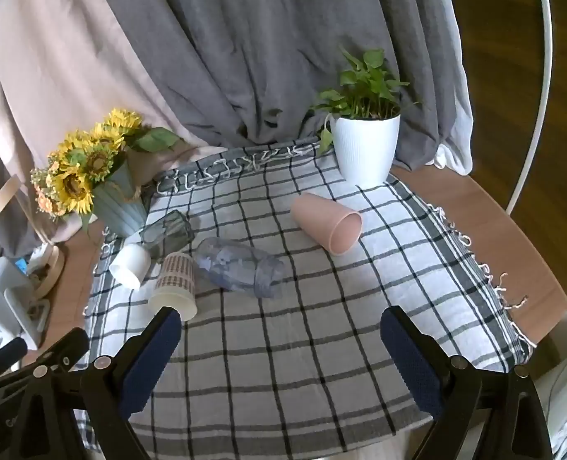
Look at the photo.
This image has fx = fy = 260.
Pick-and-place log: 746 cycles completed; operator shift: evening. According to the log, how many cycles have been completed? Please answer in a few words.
746 cycles
Find out if the paper cup at <175, 284> is farther than 10 cm from the camera
(yes/no)
Yes.
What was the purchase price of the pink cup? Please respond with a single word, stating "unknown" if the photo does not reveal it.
Unknown
What is the distance between the tumbler at <239, 267> and the pink cup at <328, 222>, measured point to point, in centimetres? Digits only.
14.2
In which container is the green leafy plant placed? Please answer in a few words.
In a white pot
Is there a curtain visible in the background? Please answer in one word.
Yes
